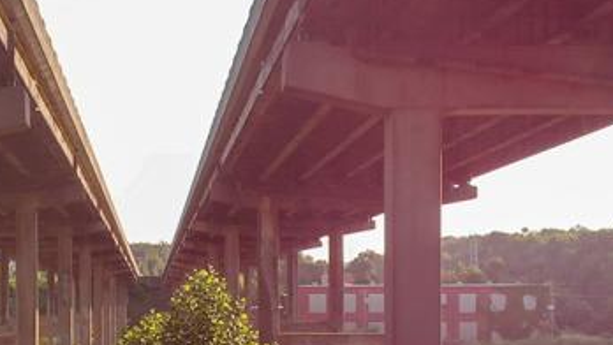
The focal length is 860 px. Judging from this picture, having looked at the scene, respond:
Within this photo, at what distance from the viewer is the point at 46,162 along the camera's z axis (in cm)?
2069

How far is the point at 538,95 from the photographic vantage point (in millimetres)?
12403

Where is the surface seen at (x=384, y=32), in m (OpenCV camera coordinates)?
(0.96, -1.77, 11.51)

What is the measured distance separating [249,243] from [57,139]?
1340 inches

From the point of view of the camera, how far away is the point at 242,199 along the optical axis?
26.3 metres

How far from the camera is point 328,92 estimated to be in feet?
38.0

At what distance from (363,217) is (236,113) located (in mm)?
17908

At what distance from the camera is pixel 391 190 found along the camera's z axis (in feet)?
39.1

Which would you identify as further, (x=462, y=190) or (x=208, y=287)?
(x=462, y=190)

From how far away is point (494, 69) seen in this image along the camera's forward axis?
1199 centimetres

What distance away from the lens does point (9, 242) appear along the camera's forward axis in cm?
4157

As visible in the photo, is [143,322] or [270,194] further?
[270,194]

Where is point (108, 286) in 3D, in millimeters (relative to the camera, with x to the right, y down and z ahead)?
(-15909, 9083, 67196)

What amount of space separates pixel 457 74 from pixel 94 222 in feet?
78.4

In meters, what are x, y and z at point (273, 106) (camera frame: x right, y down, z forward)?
(-0.64, -1.21, 16.31)

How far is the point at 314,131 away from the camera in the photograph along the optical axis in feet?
61.3

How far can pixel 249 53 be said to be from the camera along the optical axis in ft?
50.7

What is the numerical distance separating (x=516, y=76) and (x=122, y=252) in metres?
41.7

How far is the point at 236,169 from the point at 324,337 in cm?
707

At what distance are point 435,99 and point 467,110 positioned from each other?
1.71 feet
